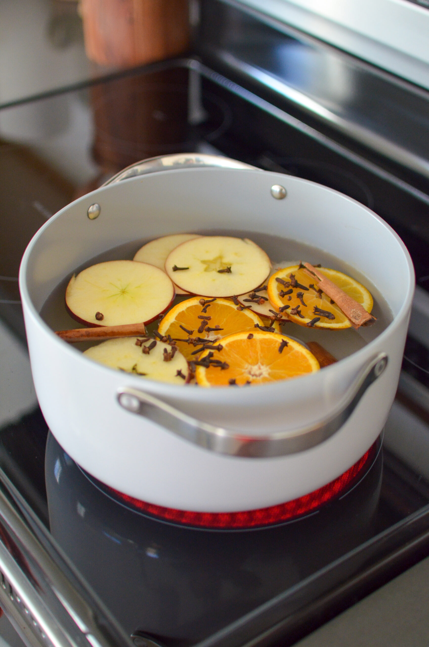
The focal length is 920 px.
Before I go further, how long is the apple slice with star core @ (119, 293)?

8.2 centimeters.

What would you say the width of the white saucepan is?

22.3 centimeters.

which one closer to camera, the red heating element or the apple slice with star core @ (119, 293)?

The red heating element.

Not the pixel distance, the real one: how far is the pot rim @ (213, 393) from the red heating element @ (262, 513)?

12.8 centimeters.

